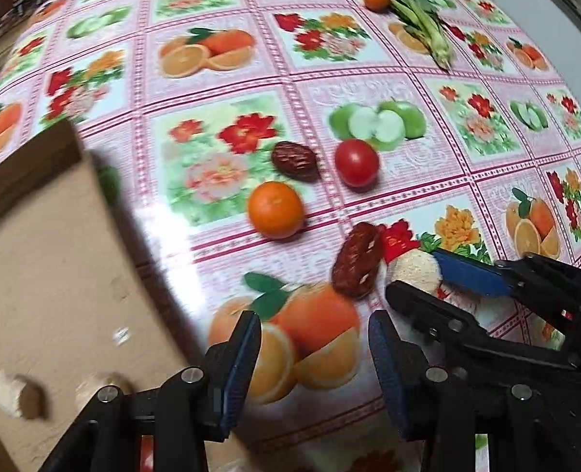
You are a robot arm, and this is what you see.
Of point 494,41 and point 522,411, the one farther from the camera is point 494,41.
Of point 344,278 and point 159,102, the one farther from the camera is point 159,102.
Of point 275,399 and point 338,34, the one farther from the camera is point 338,34.
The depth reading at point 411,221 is 197 mm.
